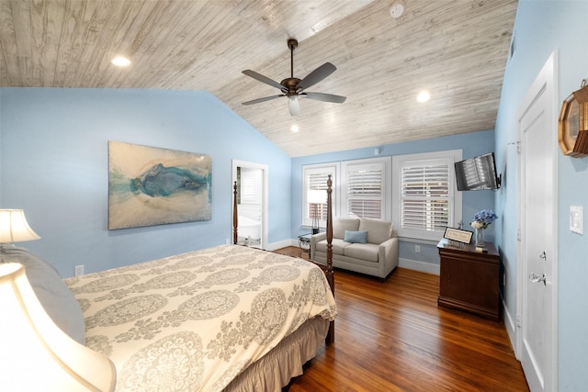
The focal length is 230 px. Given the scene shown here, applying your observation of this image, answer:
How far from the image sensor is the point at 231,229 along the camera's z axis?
463 cm

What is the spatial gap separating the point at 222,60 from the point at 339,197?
3.47 metres

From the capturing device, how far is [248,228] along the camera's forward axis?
219 inches

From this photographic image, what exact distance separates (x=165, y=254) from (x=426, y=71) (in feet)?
14.8

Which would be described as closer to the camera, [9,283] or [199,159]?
[9,283]

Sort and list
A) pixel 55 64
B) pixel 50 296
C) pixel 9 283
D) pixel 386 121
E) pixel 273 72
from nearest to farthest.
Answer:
pixel 9 283 → pixel 50 296 → pixel 55 64 → pixel 273 72 → pixel 386 121

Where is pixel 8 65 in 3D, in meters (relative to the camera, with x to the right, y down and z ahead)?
(-2.52, -1.15, 2.02)

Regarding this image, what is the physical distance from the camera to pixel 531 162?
170 centimetres

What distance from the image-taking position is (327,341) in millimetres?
2168

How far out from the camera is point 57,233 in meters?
2.73

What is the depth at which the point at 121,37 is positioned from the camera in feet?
6.49

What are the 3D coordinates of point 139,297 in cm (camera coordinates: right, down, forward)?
(-100, 66, 147)

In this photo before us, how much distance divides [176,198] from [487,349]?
4.29 m

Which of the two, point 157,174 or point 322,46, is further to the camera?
point 157,174

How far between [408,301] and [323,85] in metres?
3.16

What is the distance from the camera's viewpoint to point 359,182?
484 centimetres

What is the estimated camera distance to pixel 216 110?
4.31 metres

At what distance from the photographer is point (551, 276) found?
1225 mm

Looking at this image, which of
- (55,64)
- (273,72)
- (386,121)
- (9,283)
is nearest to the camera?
(9,283)

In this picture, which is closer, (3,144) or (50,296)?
(50,296)

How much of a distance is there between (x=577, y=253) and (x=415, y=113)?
2984mm

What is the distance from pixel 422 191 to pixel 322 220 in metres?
2.29

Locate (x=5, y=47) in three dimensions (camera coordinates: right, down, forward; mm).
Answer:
(-2216, -1145, 1754)
